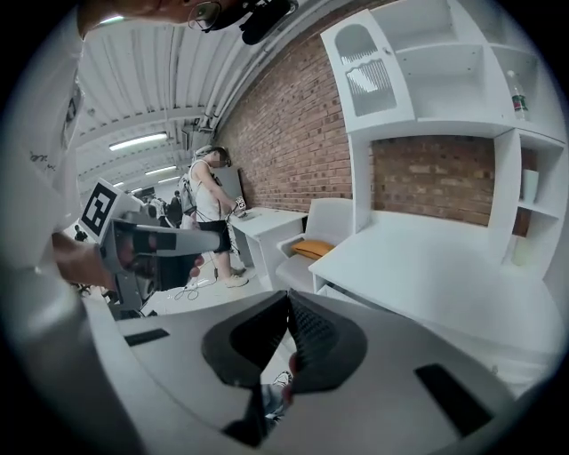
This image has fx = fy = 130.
the point at (336,298) depth estimate: 0.48 meters
the point at (190,288) camera range: 1.49 meters
camera-to-point at (281,134) distance: 1.21 meters
3D dist the point at (178,247) to the point at (302,179): 1.21 meters
